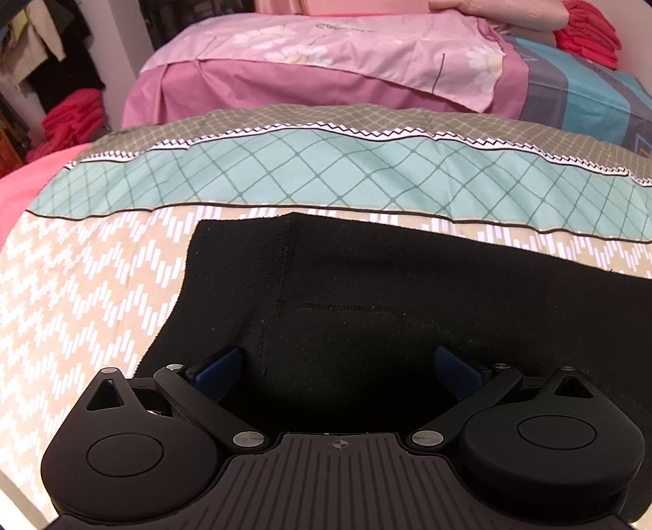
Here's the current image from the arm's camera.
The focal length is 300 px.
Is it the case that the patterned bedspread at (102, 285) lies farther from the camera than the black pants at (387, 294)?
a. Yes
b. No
a.

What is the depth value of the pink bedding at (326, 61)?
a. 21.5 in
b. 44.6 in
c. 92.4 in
a.

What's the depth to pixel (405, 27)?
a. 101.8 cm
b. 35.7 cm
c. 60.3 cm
c.

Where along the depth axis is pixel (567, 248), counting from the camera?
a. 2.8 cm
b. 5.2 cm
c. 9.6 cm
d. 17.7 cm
d.

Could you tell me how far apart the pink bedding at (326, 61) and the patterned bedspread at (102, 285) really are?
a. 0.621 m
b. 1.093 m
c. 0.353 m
a.

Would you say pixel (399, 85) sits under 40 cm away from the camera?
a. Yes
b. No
b.

